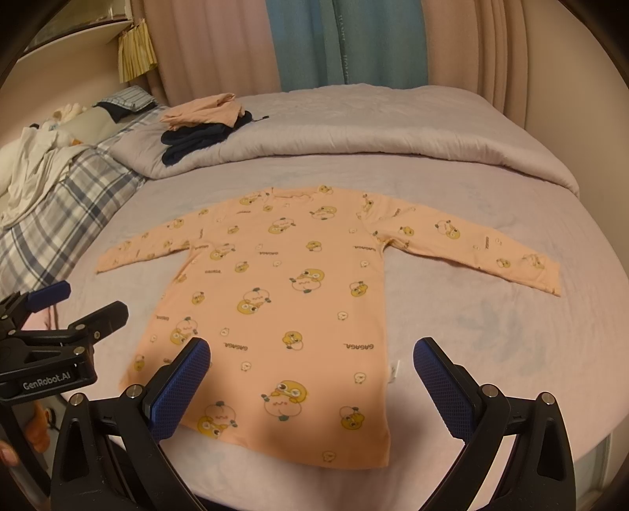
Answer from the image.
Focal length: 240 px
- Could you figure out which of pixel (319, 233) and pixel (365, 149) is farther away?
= pixel (365, 149)
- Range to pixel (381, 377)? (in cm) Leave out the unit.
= 21.7
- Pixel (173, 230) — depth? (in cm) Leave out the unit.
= 46.0
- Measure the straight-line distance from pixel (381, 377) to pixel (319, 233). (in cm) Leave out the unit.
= 23.8
